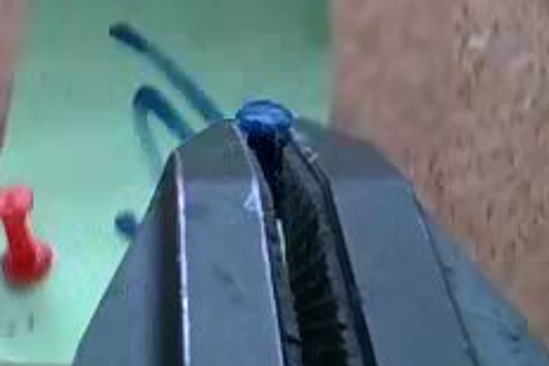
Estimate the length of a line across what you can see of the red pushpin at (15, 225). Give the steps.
Real size ≈ 1.4 cm
Edge pixels: (3, 188), (34, 281)
Apparent size = √((34 - 3)² + (281 - 188)²) = 98 px
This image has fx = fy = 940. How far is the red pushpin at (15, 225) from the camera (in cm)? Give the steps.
Distance from the camera = focal length · real size / apparent size = 940 · 1.4 / 98 = 13.4 cm
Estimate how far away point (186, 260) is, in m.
0.072
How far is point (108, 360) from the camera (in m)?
0.067
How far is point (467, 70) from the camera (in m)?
0.148
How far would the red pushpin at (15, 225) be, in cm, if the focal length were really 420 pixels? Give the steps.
Distance from the camera = focal length · real size / apparent size = 420 · 1.4 / 98 = 6.0 cm
